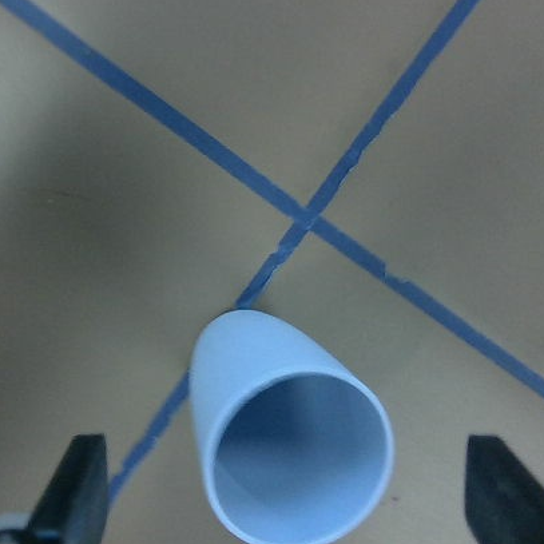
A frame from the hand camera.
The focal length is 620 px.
Fingertips to the cup: how far in inches?
6.3 in

